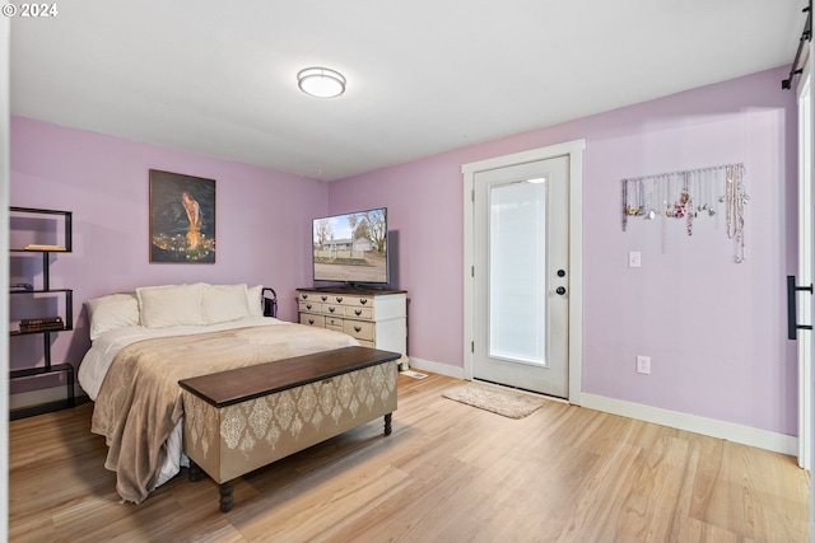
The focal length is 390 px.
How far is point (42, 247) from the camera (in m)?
2.922
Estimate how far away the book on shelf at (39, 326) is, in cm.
291.9
